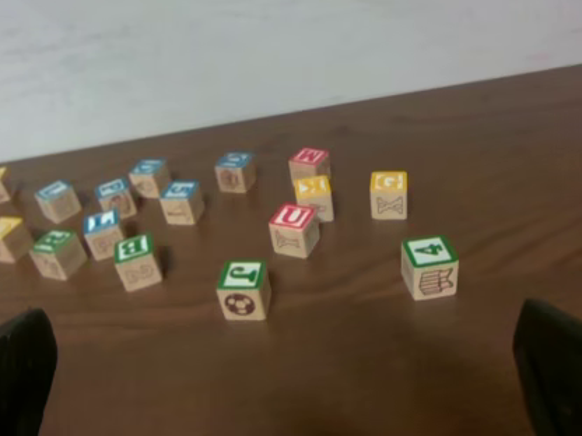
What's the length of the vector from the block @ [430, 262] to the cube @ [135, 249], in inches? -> Approximately 8.8 inches.
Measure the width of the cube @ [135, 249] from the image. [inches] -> Approximately 1.2 inches.
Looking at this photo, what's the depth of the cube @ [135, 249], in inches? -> Approximately 14.2 inches.
